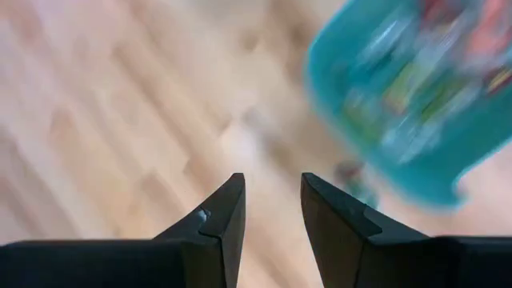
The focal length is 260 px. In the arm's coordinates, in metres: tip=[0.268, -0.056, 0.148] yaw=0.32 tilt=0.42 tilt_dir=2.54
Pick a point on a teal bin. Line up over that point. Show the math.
Teal bin: pixel (426, 178)
Spot straight below the gripper: (306, 158)
Error right in the picture ≈ 0.099 m
Error up in the picture ≈ -0.013 m
Picture right, in the arm's axes = (cos(yaw), sin(yaw)) = (cos(0.32), sin(0.32)) = (0.949, 0.315)
Picture up, in the arm's axes = (-sin(yaw), cos(yaw)) = (-0.315, 0.949)
Move = error right · picture right + error up · picture up = 0.099 · (0.949, 0.315) + (-0.013) · (-0.315, 0.949) = (0.098, 0.019) m
Goal = tip + move = (0.268, -0.056) + (0.098, 0.019) = (0.366, -0.037) m
Distance to move = √(0.098² + 0.019²) = 0.100 m
Lined up before moving (within 0.02 m)? 0.100 ≥ 0.02, so no
